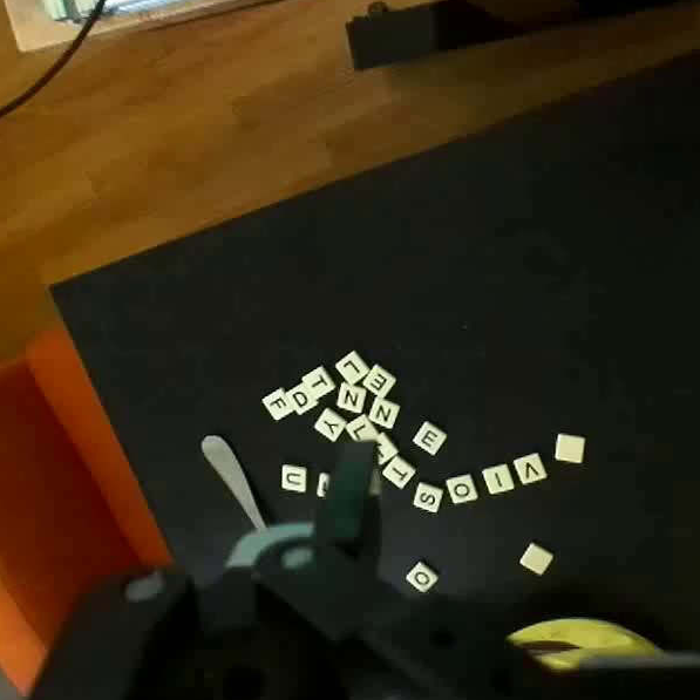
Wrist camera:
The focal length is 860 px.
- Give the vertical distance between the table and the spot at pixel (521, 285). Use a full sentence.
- Relative to the table, the height of the spot at pixel (521, 285) is 0 centimeters.
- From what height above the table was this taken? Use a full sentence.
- The lens's height over the table is 56 centimeters.
